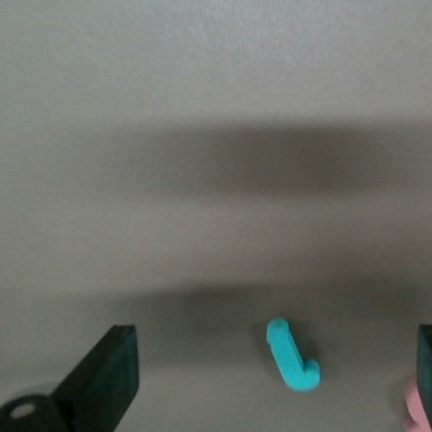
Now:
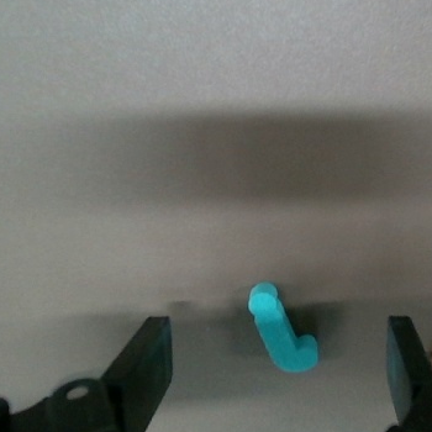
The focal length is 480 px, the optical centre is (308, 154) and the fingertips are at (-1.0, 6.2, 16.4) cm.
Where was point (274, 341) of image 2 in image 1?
[286, 365]
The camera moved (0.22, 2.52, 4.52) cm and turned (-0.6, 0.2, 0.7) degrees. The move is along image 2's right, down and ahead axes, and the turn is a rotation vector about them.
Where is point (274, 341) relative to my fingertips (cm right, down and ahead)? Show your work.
In image 1: (286, 365)
Lens distortion: small
Without the rotation = (286, 365) rotated by (0.6, -0.2, -0.7) degrees = (287, 359)
Shift in y = 359 - 341 = 18 px
Pixels from centre = 359 - 154 = 205 px
Depth = (focal length * move down - pixels from centre * move ahead) / shift = (480 * 2.52 - 205 * 4.52) / 18 = (1209.6 - 926.6) / 18 = 283 / 18 = 15.7 cm
Right of the camera = (x - centre x) * depth / focal length = (274 - 308) * 15.7 / 480 = -1.1 cm
Down from the camera = (y - centre y) * depth / focal length = (341 - 154) * 15.7 / 480 = 6.1 cm
Offset = (right, down, depth) - fingertips = (-1.1, 6.1, 15.7) - (-1.0, 6.2, 16.4) = (-0.1, -0.1, -0.7) cm
Is that point where the fingertips would close? yes
